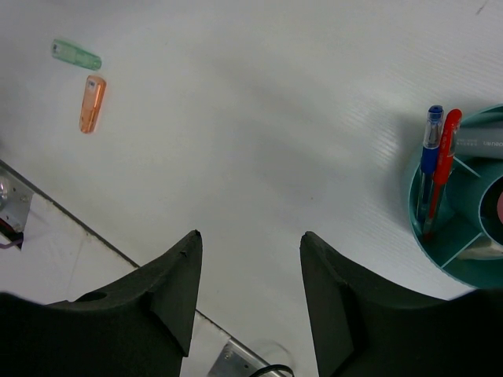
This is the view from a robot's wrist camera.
Guess how far the dark-blue pen at (435, 113) is from the lens. (Unit: inches)
7.7 inches.
Which side would I find the dark-blue pen at (435, 113) on relative to my fingers, left or right?
Right.
Under 3 inches from my fingertips to the red pen at (453, 121)?
No.
